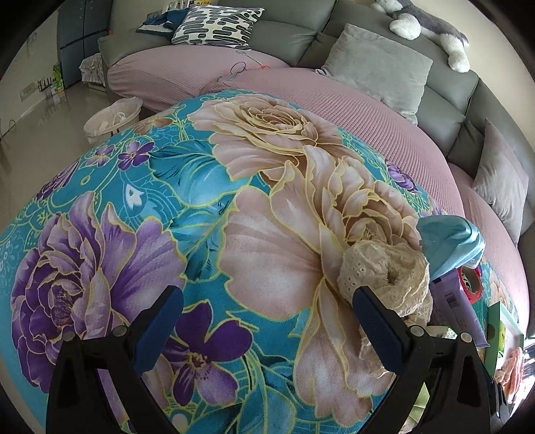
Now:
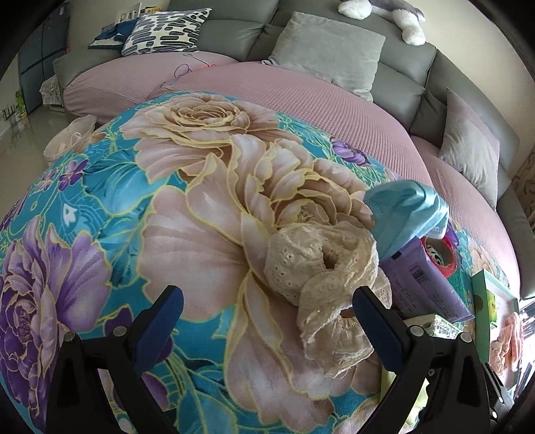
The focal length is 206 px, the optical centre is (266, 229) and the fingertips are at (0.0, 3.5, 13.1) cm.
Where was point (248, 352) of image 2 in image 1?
[317, 351]
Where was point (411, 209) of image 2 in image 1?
[458, 242]
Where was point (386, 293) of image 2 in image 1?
[428, 309]
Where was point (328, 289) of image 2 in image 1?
[391, 299]
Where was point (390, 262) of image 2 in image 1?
[431, 285]
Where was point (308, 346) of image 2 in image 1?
[364, 349]
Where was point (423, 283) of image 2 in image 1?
[454, 308]
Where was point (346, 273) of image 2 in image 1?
[405, 288]
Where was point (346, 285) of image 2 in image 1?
[404, 298]
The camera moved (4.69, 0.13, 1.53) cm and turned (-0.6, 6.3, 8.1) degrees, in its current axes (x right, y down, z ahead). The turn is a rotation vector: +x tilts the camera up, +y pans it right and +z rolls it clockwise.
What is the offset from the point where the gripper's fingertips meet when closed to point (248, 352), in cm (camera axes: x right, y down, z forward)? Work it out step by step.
In image 1: (317, 351)
Lens distortion: too large to triangulate
Depth ~ 11.9 cm
Right of the camera ~ -1.2 cm
Down from the camera ~ 8.1 cm
Offset = (right, down, depth) - fingertips = (-1.2, 8.1, 11.9) - (0.0, 3.5, 13.1) = (-1.2, 4.6, -1.2) cm
Between the fingers? no
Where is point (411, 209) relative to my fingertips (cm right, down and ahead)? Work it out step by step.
In image 1: (458, 242)
Lens distortion: too large to triangulate
Depth ~ 11.7 cm
Right of the camera ~ 10.1 cm
Down from the camera ~ -1.5 cm
Offset = (right, down, depth) - fingertips = (10.1, -1.5, 11.7) - (0.0, 3.5, 13.1) = (10.1, -5.0, -1.4) cm
Between the fingers? no
